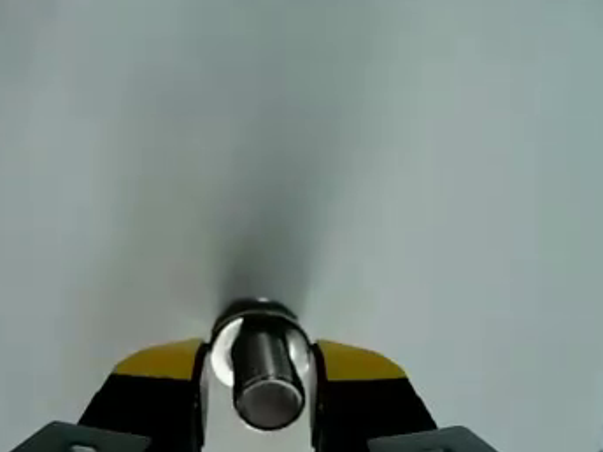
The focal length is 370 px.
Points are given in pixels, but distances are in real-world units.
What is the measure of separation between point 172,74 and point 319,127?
7.0 cm

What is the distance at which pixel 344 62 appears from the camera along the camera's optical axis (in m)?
0.161

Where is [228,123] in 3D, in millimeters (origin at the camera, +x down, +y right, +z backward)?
(-44, -31, -152)

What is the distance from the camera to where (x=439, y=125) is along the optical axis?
170 mm

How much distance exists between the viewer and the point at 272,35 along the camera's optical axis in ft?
0.510

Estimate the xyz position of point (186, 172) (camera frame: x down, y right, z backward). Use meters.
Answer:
(-0.022, -0.048, -0.149)

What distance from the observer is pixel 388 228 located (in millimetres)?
165

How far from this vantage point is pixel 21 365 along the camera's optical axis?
13.5 cm

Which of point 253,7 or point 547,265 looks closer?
point 253,7

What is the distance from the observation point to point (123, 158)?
0.144 meters

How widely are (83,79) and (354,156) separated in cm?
13.0

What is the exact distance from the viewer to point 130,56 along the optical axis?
5.66 inches

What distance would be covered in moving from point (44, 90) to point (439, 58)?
0.651 ft

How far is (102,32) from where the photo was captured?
14.1 centimetres

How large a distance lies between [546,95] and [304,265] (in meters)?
0.181

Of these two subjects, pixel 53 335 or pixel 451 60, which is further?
pixel 451 60

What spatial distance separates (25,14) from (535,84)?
0.296 metres

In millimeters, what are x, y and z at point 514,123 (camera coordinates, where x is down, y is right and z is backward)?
(-52, 122, -179)

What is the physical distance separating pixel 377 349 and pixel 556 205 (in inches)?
5.33

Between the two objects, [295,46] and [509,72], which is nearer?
[295,46]

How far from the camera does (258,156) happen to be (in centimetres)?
15.4
